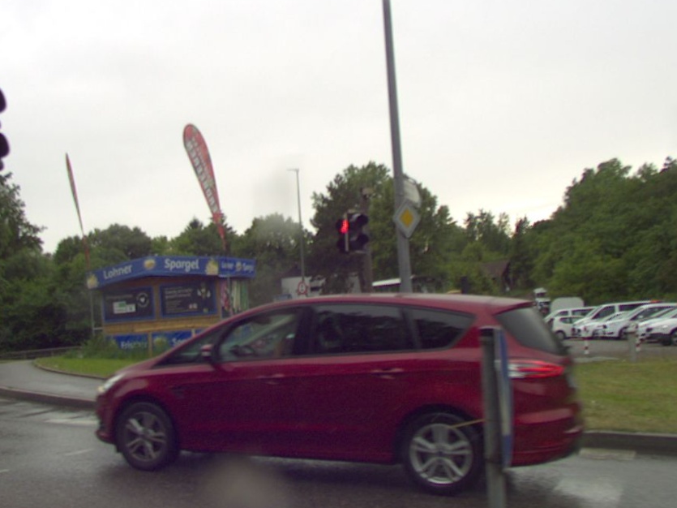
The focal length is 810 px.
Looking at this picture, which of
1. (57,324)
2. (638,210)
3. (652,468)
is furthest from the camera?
(638,210)

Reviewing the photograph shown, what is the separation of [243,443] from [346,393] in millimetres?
1057

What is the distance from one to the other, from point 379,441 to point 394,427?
0.53 ft

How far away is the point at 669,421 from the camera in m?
6.19

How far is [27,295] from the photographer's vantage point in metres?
52.0

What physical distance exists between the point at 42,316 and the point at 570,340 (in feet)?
161

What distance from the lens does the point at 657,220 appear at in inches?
2740

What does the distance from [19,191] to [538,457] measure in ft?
213

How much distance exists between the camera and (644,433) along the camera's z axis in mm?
6105

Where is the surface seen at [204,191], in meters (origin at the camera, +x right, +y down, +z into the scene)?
(-3.67, -1.66, 21.99)

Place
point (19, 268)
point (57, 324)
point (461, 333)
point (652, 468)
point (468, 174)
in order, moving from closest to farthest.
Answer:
point (652, 468)
point (461, 333)
point (468, 174)
point (57, 324)
point (19, 268)

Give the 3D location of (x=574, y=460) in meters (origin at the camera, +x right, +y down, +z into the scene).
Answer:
(1.71, 1.49, 6.21)

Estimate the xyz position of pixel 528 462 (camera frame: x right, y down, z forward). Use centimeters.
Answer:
(141, 154, 631)

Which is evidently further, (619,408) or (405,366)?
(405,366)

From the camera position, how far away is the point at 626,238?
71011 mm

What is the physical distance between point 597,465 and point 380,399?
5.45 feet

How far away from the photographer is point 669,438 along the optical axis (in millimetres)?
6146

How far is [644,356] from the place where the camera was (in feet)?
20.7

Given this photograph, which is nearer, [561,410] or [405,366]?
[561,410]

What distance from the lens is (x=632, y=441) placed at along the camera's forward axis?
614cm

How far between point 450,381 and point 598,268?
6182cm

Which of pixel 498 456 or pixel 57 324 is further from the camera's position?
pixel 57 324

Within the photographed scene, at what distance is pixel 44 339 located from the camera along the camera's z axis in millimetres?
54130
